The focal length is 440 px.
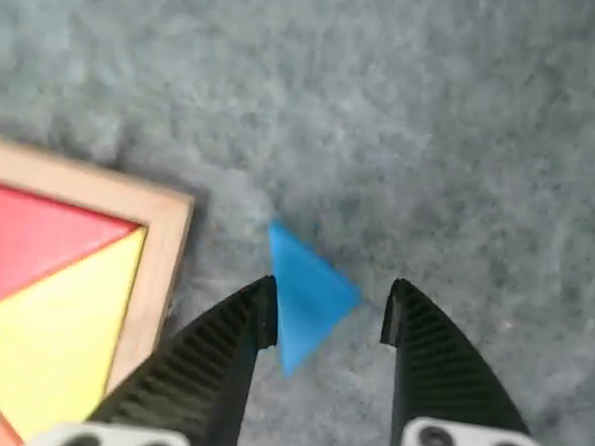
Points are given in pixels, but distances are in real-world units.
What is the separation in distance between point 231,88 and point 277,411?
104 mm

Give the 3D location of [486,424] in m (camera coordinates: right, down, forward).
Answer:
(0.033, 0.035, 0.079)

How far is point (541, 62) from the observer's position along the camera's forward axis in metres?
0.128

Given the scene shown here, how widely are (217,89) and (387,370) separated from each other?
0.103 metres

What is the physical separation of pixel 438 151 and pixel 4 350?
0.463 ft

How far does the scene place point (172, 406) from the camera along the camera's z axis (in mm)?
82

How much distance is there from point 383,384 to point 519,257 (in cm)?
6.0

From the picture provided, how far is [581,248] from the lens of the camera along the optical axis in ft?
0.459

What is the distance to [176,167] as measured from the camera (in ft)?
0.427

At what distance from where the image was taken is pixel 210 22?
0.123m

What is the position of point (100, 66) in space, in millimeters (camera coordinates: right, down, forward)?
(-55, -44, 124)

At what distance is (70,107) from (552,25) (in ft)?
0.454

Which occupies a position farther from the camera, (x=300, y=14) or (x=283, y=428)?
(x=283, y=428)

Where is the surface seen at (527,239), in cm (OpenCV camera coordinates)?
(7.1, 0.5, 13.9)

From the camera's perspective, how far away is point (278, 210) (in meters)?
0.134

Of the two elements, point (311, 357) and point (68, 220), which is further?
point (311, 357)

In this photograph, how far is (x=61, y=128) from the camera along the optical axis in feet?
0.415

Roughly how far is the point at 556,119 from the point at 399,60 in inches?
1.97

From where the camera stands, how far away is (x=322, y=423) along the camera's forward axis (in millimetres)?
151

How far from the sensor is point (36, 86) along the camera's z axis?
12.4cm

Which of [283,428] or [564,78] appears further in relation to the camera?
[283,428]
